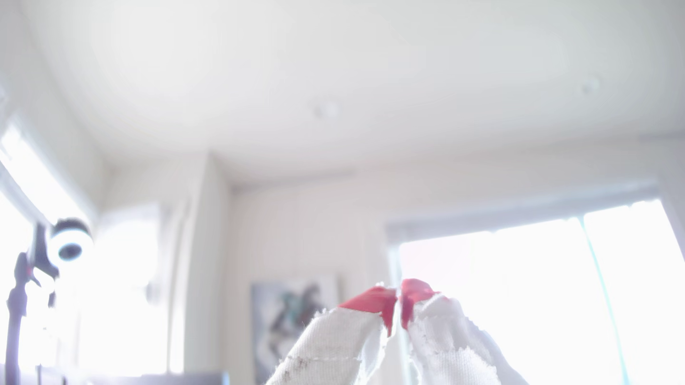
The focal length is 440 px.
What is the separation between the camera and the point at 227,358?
1361mm

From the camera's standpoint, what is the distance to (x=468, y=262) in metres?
1.491

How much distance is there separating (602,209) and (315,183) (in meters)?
1.179

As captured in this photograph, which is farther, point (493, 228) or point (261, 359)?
point (493, 228)

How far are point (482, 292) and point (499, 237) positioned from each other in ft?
0.761

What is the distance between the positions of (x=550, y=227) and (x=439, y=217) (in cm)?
43.5

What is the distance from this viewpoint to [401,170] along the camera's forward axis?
1.747m

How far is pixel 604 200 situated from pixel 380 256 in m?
0.929

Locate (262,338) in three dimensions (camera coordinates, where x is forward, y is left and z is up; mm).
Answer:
(1401, 329, -464)

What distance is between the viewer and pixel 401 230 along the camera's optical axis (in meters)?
1.576

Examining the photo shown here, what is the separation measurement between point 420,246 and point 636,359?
0.956 m

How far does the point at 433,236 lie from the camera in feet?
5.146

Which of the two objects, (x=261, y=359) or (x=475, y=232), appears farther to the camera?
(x=475, y=232)

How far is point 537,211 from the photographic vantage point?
153.9 centimetres

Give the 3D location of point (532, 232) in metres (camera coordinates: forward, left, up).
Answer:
(1.517, -0.636, -0.113)

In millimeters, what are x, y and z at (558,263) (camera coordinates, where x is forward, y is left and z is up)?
(1424, -713, -225)

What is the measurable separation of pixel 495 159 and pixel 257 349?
116.7 centimetres

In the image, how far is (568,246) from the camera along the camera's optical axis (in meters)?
1.460

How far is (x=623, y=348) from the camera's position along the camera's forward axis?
1186mm

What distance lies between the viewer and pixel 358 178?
1.755 meters
